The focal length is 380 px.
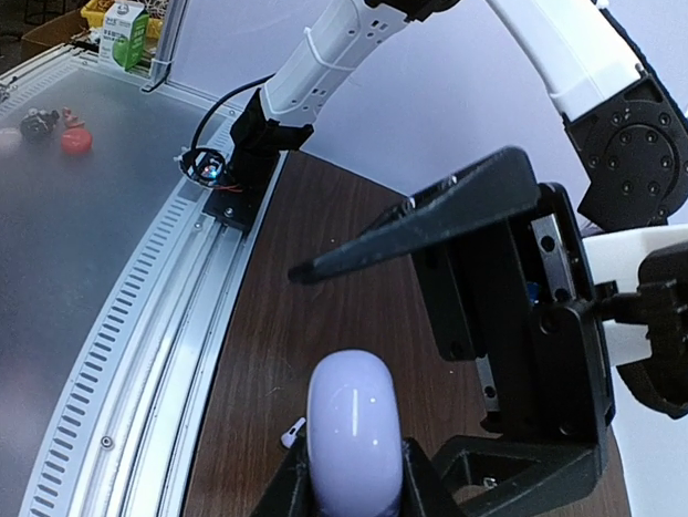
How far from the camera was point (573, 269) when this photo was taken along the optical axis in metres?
0.117

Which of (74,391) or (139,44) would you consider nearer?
(74,391)

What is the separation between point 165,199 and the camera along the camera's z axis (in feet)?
1.452

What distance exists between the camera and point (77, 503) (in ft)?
0.653

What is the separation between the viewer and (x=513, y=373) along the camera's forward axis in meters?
0.132

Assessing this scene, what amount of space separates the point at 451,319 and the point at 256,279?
322 millimetres

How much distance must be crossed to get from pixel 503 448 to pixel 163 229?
16.34 inches

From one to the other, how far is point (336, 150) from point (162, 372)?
53.8 cm

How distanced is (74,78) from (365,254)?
0.735 m

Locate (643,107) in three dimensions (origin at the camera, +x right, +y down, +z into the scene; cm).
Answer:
(13.8, -6.9, 12.4)

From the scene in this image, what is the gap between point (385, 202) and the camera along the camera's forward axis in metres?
0.668

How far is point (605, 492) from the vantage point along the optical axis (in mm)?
430

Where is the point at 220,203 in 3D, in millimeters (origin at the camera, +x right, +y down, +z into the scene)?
(-162, -72, 471)

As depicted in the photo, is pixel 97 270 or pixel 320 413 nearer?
pixel 320 413

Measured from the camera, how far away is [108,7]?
615 mm

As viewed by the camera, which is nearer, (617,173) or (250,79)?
(617,173)

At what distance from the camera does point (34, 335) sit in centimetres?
26.3
